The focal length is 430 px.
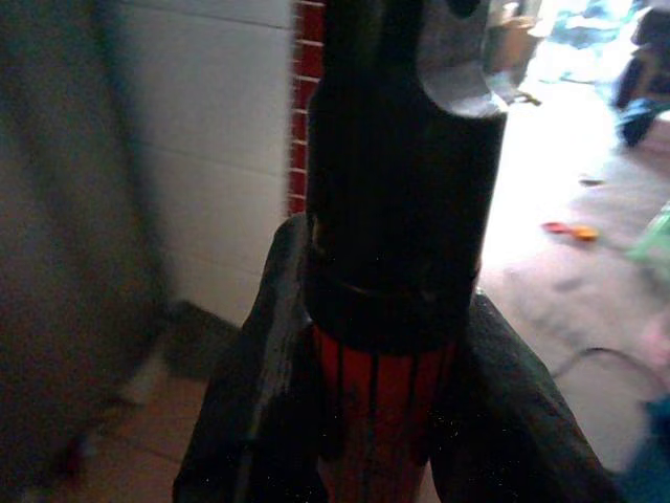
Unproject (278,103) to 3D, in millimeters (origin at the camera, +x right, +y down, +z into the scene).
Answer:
(-96, -234, 694)

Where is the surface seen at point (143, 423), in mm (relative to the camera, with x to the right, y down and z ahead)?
(-388, 351, 855)

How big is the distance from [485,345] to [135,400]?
3.187 feet

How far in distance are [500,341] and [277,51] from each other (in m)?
0.679

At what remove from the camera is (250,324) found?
0.074 metres

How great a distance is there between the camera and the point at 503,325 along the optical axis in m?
0.071

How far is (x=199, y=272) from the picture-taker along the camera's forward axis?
947 millimetres

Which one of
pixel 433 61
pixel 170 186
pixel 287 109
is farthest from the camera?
pixel 170 186

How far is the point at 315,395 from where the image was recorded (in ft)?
0.201

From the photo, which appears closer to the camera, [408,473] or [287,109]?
[408,473]

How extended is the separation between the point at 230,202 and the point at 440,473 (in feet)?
2.642

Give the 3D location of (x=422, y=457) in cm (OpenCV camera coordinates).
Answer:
(1.4, 3.4, 6.9)

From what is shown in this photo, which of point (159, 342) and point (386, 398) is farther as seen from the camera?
point (159, 342)

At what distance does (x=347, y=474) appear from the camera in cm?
7.2

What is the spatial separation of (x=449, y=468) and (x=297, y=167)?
69.8cm

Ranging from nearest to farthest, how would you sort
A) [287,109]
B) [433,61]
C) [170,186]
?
[433,61]
[287,109]
[170,186]

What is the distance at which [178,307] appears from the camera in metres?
1.001

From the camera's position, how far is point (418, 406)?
0.064 m

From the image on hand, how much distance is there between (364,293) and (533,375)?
28 mm

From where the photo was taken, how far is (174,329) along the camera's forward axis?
0.958m

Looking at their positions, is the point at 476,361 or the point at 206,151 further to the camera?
the point at 206,151

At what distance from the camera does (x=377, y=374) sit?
6.0 centimetres
